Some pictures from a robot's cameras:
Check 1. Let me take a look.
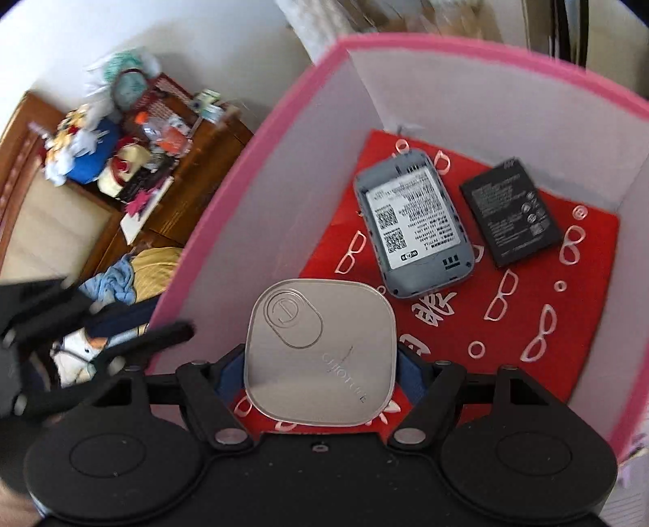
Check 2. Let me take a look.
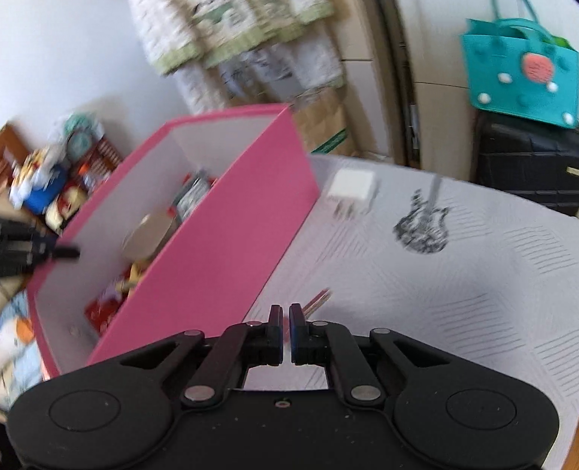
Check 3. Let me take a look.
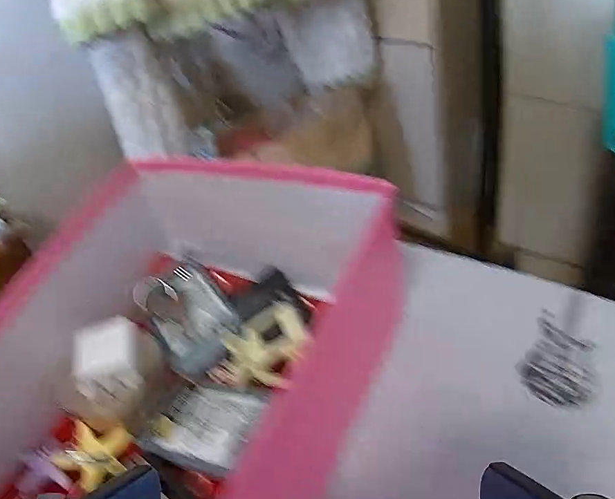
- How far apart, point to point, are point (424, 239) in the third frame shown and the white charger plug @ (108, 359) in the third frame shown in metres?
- around 1.128 m
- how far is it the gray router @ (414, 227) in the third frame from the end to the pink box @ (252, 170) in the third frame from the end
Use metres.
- around 0.102 m
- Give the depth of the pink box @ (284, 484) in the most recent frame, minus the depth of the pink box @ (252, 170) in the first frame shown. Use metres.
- 0.056 m
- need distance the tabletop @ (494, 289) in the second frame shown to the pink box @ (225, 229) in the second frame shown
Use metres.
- around 0.218 m
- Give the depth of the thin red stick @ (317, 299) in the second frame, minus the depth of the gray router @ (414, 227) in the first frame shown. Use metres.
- 0.055 m
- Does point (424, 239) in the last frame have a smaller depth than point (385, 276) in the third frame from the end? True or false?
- false
